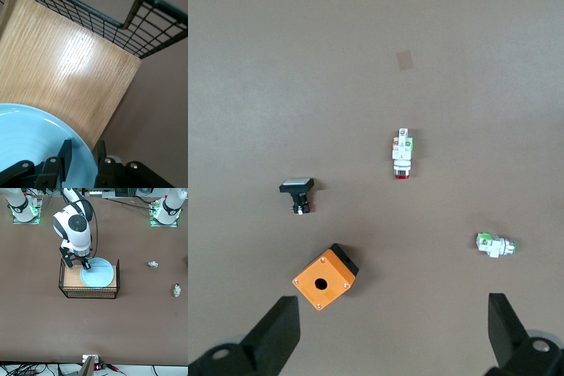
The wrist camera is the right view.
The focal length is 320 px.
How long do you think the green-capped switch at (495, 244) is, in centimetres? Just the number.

7.0

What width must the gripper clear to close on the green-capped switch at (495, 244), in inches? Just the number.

1.5

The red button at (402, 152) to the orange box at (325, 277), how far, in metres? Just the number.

0.246

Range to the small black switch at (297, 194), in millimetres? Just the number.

555

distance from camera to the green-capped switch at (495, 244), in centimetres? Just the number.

53.8

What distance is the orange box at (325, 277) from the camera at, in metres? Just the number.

0.541

